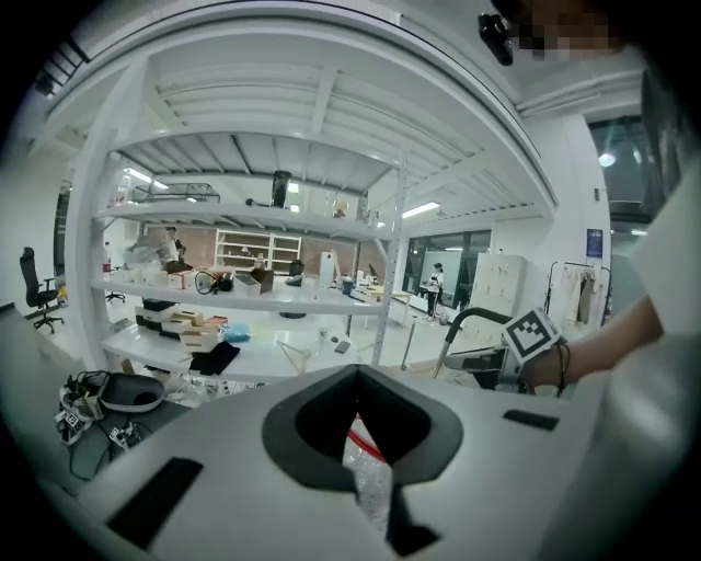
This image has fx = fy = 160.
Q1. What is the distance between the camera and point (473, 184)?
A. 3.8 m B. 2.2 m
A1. B. 2.2 m

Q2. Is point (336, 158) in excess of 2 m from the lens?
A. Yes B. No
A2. B. No

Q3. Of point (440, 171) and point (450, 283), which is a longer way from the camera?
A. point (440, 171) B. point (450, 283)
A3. B. point (450, 283)

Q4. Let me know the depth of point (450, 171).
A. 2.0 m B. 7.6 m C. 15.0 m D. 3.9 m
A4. A. 2.0 m

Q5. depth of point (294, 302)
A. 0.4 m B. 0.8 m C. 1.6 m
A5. B. 0.8 m

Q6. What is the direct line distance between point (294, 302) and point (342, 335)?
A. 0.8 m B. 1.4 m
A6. A. 0.8 m

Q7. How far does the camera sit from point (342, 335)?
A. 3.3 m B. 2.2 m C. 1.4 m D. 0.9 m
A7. C. 1.4 m

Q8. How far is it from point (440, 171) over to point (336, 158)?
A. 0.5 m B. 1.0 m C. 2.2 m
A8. C. 2.2 m

